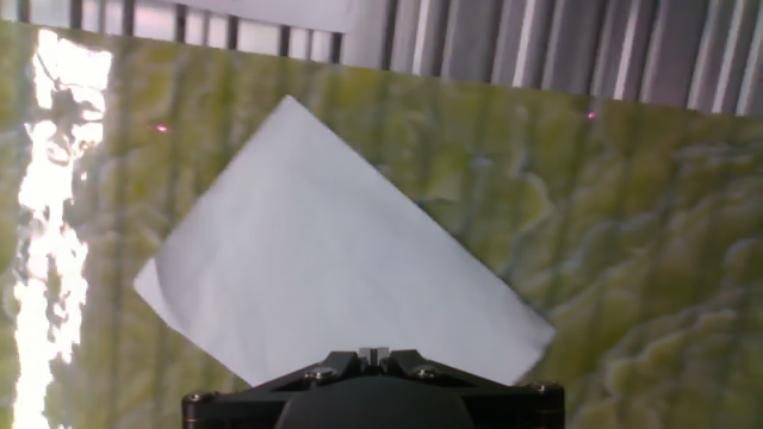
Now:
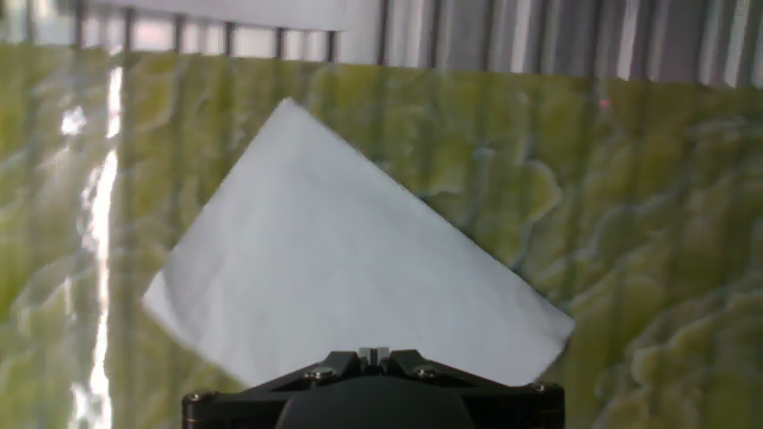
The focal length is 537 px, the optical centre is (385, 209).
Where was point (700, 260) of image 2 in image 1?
[677, 278]
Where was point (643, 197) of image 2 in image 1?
[628, 215]
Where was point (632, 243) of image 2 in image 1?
[615, 258]
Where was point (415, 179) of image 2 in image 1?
[412, 184]
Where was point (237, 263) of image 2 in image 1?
[230, 257]
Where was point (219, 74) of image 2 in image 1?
[222, 68]
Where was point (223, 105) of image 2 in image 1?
[224, 98]
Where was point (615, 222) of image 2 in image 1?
[600, 237]
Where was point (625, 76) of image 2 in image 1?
[619, 97]
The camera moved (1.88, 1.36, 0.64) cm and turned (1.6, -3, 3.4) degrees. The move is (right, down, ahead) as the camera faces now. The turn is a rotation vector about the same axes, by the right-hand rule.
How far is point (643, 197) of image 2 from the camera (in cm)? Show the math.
Match in image 1: (628, 215)
Lens distortion: small
With the camera's turn undone = (628, 215) rotated by (-1.6, 3, -3.4) degrees = (663, 215)
Parallax in x = 663 - 643 = 20 px
Pixels from centre = 663 - 385 = 278 px
Depth = (focal length * move right - pixels from centre * move ahead) / parallax = (537 * 1.88 - 278 * 0.64) / 20 = (1009.56 - 177.92) / 20 = 831.64 / 20 = 41.6 cm
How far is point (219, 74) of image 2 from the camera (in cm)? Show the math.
Match in image 1: (222, 68)
Lens distortion: small
With the camera's turn undone = (222, 68) rotated by (-1.6, 3, -3.4) degrees = (246, 95)
Parallax in x = 246 - 219 = 27 px
Pixels from centre = 246 - 385 = -139 px
Depth = (focal length * move right - pixels from centre * move ahead) / parallax = (537 * 1.88 - (-139) * 0.64) / 27 = (1009.56 - (-88.96)) / 27 = 1098.52 / 27 = 40.7 cm
